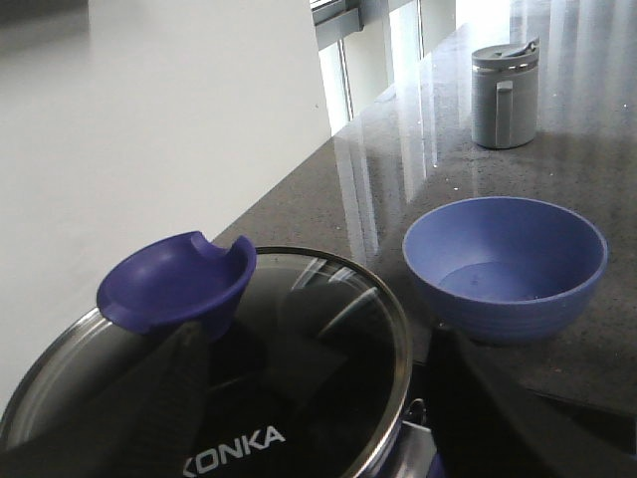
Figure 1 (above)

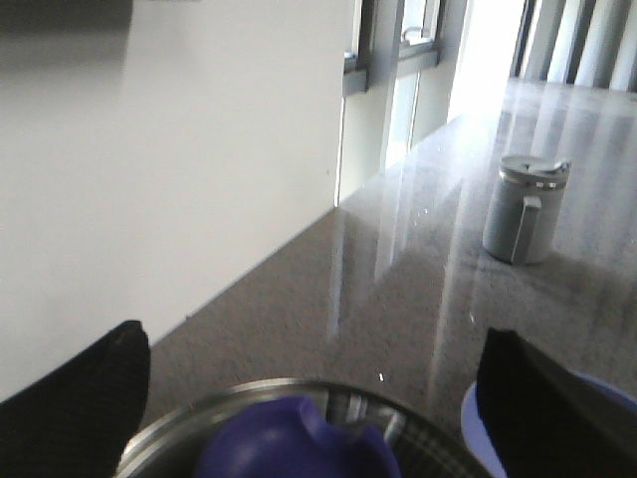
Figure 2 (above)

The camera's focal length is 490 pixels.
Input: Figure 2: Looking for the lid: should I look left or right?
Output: Right
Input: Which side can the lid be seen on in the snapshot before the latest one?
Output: Right
